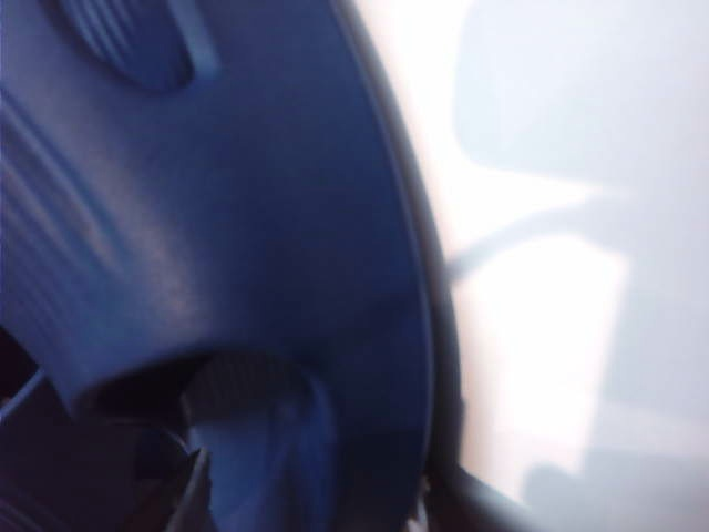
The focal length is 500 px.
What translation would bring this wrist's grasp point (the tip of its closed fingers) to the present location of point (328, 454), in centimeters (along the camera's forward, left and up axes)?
(1.0, -0.2, -0.3)

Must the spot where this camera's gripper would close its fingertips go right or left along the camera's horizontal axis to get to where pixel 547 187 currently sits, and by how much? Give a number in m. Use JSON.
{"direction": "right", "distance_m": 0.034}

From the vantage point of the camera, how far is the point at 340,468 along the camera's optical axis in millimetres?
106

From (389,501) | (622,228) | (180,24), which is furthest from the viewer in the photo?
(389,501)

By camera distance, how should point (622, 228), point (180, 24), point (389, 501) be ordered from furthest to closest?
1. point (389, 501)
2. point (180, 24)
3. point (622, 228)

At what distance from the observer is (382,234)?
0.310 ft

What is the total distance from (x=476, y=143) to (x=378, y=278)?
0.032m

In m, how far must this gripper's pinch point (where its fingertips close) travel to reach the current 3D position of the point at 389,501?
0.025

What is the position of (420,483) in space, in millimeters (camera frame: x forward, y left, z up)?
(108, -13, -47)

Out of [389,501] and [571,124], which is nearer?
[571,124]

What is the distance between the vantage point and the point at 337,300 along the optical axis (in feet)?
0.319

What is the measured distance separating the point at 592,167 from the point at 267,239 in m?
0.057

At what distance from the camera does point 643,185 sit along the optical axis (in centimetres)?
6.0

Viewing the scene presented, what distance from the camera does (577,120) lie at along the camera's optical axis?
0.064m

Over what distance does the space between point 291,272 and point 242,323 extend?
0.015 meters

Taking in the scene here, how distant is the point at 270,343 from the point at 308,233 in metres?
0.023

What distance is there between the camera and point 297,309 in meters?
0.098

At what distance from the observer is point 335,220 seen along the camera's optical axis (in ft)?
0.309

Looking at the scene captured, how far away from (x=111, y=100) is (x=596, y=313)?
3.55 inches

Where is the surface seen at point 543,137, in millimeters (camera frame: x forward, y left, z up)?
(68, -24, 17)

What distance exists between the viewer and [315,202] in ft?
0.308

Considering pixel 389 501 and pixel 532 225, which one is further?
pixel 389 501

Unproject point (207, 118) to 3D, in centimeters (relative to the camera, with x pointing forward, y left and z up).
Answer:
(9.2, 2.8, 2.7)

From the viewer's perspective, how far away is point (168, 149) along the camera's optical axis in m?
0.095

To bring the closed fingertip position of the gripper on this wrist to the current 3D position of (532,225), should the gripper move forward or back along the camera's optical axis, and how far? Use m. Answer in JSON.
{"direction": "back", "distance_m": 0.023}

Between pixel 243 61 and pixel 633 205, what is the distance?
67 millimetres

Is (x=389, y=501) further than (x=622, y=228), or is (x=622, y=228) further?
(x=389, y=501)
